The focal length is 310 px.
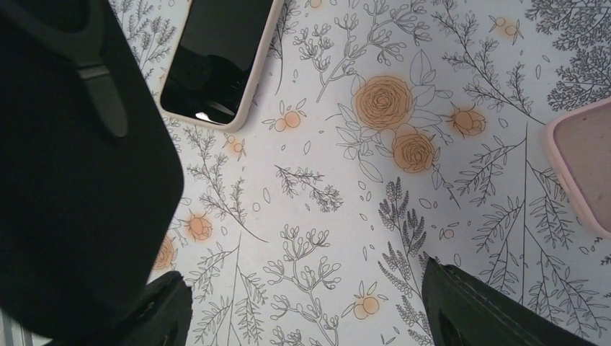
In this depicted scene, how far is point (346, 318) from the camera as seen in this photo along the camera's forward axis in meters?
0.202

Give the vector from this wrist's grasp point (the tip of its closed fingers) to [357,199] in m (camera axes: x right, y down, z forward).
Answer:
(0.033, -0.018, 0.115)

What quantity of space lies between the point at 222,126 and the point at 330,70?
89 mm

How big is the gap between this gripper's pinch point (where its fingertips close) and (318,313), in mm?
125

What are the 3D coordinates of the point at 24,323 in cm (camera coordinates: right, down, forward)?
(-4.3, 2.3, 4.7)

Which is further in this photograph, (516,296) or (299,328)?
(299,328)

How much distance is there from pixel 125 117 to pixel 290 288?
0.169 metres

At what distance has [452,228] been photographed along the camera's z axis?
0.638 feet

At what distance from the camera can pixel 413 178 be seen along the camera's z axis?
0.203m

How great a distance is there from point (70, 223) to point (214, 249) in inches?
7.38

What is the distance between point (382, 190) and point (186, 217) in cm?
14.9

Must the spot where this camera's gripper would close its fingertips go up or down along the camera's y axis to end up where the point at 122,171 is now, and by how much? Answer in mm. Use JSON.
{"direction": "up", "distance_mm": 35}

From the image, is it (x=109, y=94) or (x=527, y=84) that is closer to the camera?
(x=109, y=94)

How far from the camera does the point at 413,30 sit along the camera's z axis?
0.216 metres

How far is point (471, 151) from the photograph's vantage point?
0.198 meters

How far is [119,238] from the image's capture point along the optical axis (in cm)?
6.1

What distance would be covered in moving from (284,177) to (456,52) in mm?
145

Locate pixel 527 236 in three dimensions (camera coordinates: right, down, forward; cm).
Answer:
(13.3, 3.7, 18.4)

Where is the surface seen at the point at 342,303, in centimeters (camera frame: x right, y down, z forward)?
(2.4, 8.4, 20.4)

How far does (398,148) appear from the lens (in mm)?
208

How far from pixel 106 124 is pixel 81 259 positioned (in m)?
0.031

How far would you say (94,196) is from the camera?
57mm

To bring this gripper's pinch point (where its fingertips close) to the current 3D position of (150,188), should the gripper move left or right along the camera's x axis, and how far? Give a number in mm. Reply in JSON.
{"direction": "left", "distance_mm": 42}

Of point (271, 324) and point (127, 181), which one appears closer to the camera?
point (127, 181)

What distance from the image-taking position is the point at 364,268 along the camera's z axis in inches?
8.01
